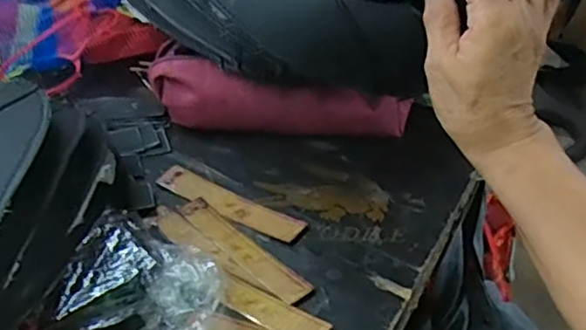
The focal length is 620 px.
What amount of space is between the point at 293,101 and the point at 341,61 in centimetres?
8.9

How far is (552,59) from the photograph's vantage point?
1780mm

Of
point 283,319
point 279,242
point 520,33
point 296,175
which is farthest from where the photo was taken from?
point 296,175

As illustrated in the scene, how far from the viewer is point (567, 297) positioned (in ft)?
1.20

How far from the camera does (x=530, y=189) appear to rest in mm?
374

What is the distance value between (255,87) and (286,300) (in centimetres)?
18.1

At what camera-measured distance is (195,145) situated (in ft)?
1.78

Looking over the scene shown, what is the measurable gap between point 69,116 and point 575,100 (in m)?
1.56

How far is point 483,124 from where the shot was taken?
379mm

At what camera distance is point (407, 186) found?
520mm

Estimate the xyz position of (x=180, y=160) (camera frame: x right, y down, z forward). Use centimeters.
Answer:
(-9.6, -0.4, 53.0)

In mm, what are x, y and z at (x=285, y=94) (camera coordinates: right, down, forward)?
(-6, -59, 519)

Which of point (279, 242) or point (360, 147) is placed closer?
point (279, 242)

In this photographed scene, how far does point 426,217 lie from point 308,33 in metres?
0.17

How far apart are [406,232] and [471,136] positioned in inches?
4.77

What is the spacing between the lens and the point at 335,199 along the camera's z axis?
1.660 ft

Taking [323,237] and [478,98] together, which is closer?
[478,98]

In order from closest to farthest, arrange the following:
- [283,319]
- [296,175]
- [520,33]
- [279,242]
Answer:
[520,33], [283,319], [279,242], [296,175]

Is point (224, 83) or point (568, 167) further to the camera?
point (224, 83)

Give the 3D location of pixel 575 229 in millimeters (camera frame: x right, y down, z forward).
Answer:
(165, 37, 361)

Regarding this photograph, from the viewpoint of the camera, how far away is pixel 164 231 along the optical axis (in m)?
0.48

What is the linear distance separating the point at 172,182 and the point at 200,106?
69mm

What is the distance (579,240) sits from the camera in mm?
360
